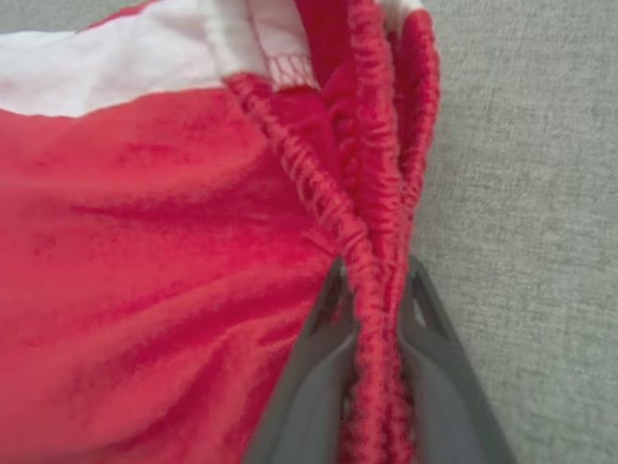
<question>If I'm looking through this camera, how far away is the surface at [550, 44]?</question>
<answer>13.1 cm</answer>
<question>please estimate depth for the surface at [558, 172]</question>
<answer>11.3 cm</answer>
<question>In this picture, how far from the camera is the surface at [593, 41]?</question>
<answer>12.7 cm</answer>
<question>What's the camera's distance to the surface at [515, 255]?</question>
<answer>10.7 cm</answer>
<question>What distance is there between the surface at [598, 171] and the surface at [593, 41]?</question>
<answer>4.6 cm</answer>
